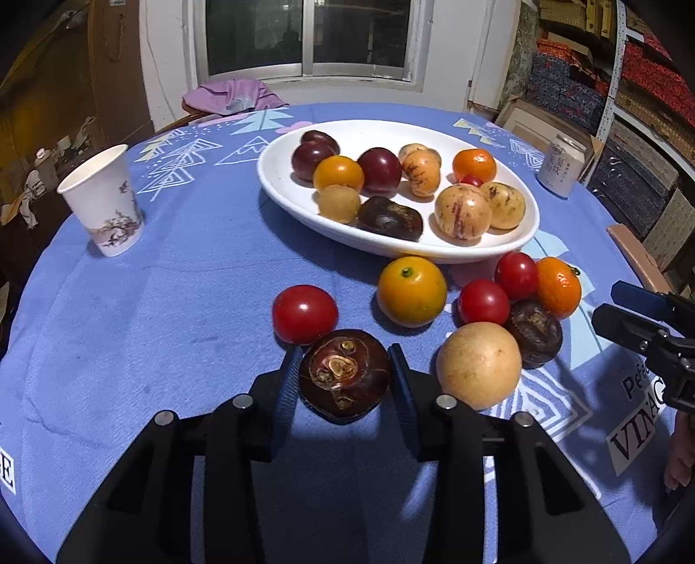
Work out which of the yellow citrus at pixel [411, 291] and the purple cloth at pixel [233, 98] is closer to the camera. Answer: Pretty sure it's the yellow citrus.
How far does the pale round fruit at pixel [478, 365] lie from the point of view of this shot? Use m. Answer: 0.103 metres or so.
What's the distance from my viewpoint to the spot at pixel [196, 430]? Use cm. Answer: It's roughly 6.7 centimetres from the lens.
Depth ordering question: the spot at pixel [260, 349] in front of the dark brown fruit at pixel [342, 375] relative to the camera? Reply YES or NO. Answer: NO.
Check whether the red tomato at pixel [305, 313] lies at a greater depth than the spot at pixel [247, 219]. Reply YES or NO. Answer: NO.
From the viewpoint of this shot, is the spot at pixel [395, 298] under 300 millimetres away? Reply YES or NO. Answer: YES.
